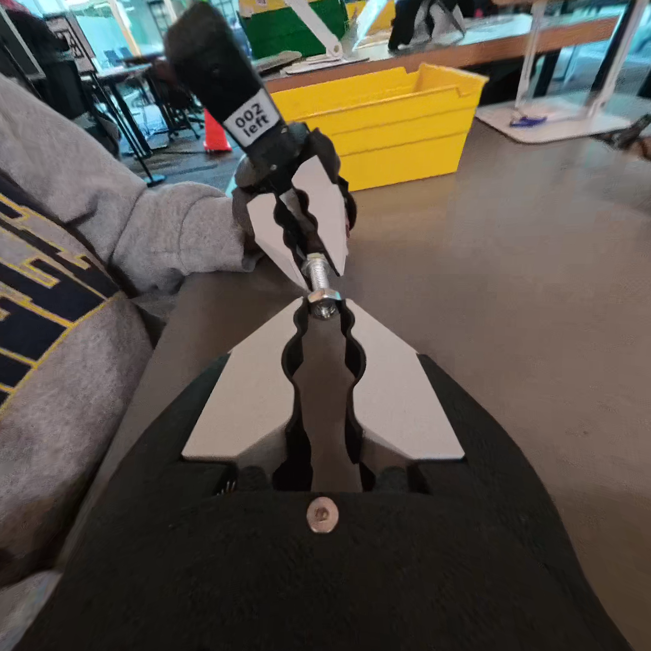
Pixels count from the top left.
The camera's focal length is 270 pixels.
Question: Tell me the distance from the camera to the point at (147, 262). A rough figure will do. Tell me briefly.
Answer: 31 centimetres or so.

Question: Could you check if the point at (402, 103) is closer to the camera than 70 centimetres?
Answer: yes

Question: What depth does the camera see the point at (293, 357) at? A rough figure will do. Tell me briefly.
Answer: 10 centimetres from the camera.

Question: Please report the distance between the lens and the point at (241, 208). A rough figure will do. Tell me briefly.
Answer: Around 22 centimetres.

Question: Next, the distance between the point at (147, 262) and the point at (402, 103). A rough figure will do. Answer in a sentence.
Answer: It's about 35 centimetres.

